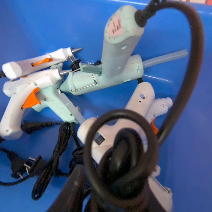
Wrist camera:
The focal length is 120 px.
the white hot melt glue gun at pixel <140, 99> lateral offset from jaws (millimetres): 51 right
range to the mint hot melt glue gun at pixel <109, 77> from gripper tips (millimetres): 142
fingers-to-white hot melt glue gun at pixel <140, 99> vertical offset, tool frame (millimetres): 10 up
